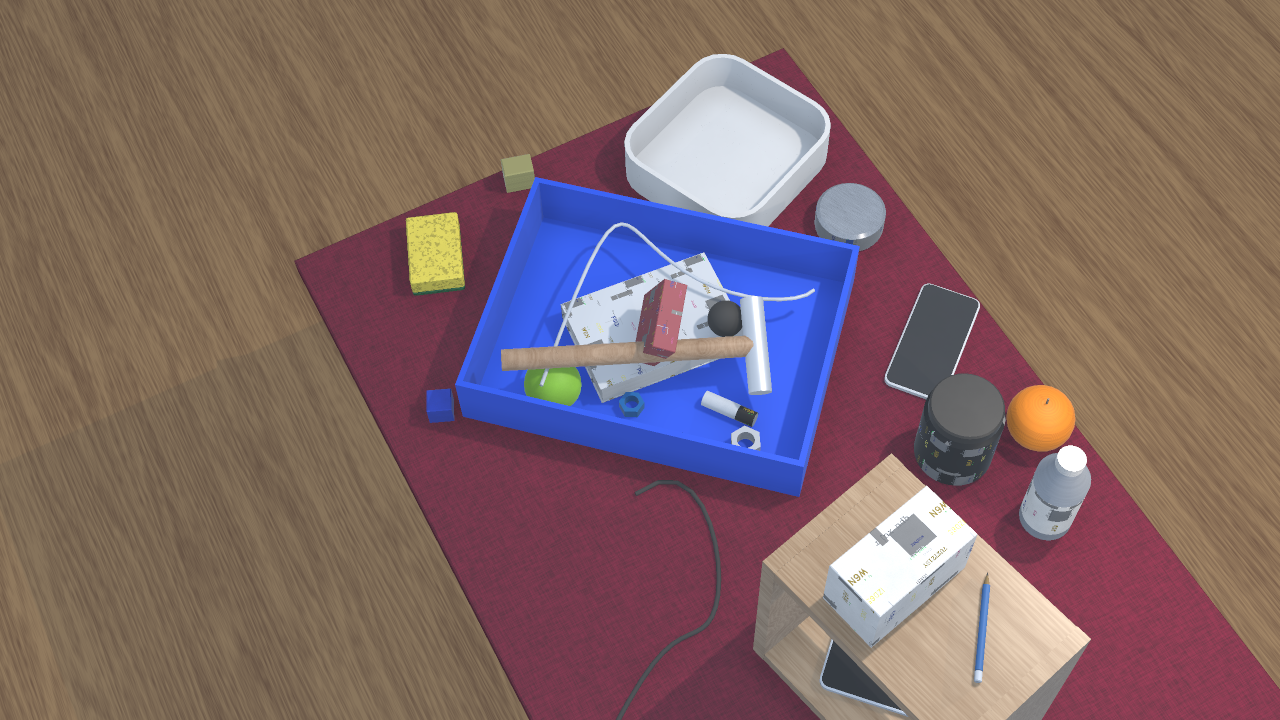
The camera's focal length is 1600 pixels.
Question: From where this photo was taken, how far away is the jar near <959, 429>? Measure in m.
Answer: Approximately 1.71 m.

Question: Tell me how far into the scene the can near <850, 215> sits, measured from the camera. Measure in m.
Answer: 1.95 m from the camera.

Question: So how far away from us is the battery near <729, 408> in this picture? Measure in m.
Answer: 1.84 m, roughly.

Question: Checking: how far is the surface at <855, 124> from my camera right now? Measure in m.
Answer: Approximately 2.89 m.

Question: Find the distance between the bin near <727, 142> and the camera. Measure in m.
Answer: Close to 2.05 m.

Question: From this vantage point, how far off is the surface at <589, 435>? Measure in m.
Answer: Approximately 1.81 m.

